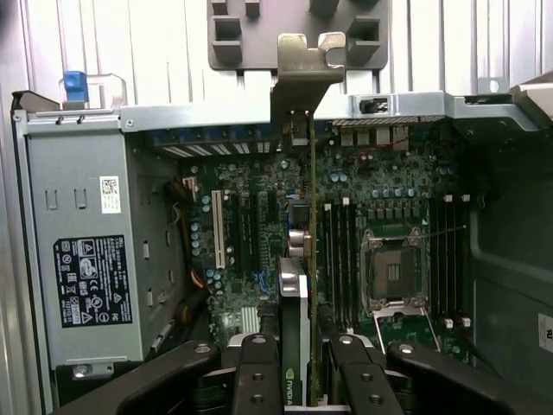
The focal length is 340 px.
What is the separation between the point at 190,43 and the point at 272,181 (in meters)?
0.188

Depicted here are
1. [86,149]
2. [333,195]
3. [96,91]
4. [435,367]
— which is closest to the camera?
[435,367]

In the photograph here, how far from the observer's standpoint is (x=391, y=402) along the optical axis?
73 millimetres

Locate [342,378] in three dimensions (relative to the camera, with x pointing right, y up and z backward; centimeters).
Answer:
(1.7, -4.2, -8.5)

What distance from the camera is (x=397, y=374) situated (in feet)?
0.316

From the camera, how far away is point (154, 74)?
0.394 meters

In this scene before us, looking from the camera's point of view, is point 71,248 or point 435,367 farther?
point 71,248

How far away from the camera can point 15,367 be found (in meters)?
0.405

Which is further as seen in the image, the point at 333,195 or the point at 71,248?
the point at 333,195

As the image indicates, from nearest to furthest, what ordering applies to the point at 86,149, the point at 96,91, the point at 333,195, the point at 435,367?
the point at 435,367
the point at 86,149
the point at 96,91
the point at 333,195

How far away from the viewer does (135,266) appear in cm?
24.2

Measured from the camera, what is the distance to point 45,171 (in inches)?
9.10

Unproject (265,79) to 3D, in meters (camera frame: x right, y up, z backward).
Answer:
(-0.012, 0.155, -0.397)

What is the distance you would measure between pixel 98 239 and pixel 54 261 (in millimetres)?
35

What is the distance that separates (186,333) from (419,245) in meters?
0.271

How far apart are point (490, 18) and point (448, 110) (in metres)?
0.263

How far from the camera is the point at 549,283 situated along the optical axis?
287 millimetres

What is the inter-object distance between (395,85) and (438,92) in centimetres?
18.3

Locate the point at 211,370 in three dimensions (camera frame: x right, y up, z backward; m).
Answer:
(-0.018, -0.045, -0.096)

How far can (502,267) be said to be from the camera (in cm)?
34.7

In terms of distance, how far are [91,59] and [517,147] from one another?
1.507ft

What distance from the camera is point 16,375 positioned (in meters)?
0.405

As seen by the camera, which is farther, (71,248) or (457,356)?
(457,356)
